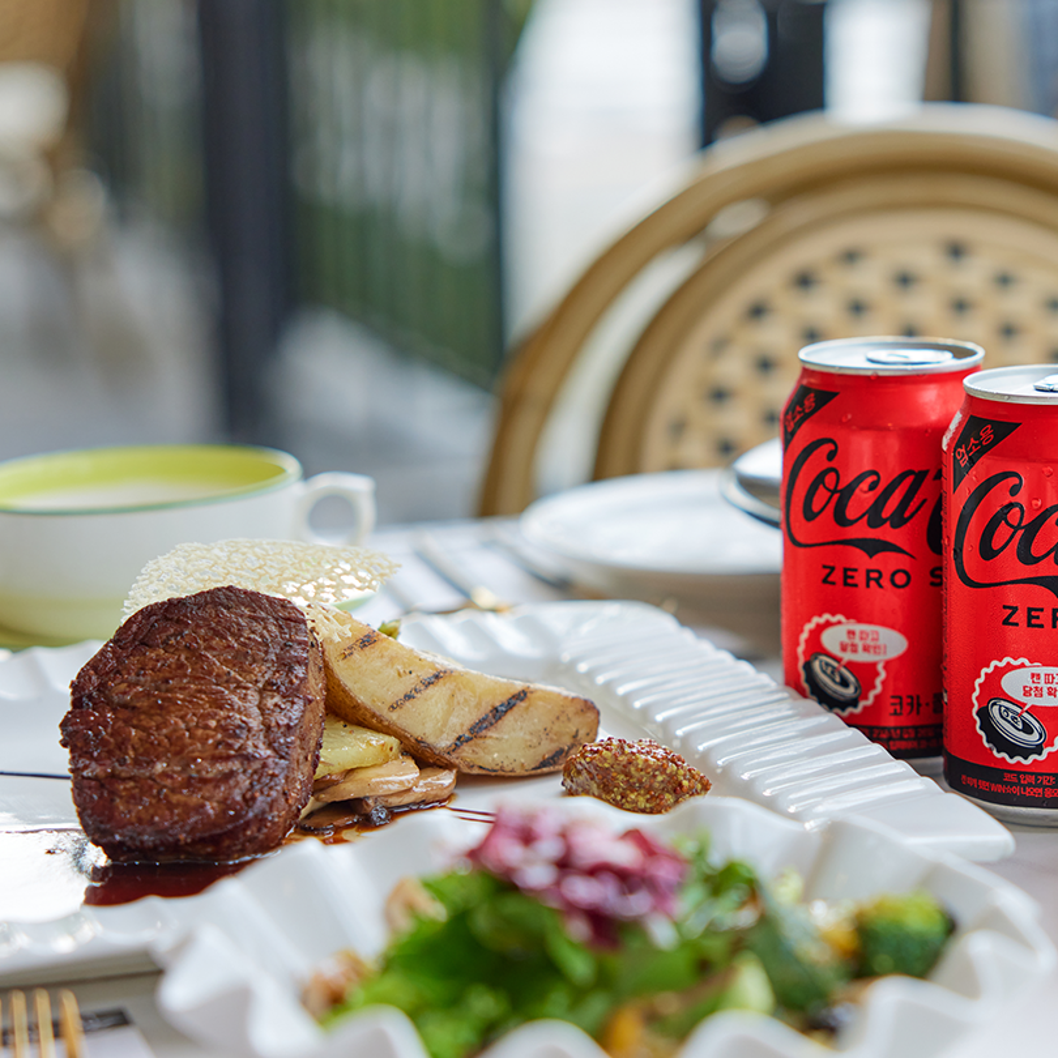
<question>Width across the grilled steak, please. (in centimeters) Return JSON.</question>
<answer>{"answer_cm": 6.6}</answer>
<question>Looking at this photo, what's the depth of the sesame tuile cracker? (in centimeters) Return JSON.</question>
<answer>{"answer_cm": 73.4}</answer>
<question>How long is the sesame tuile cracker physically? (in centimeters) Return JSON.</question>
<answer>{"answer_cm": 7.6}</answer>
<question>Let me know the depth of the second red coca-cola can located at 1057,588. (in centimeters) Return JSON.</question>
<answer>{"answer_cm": 65.2}</answer>
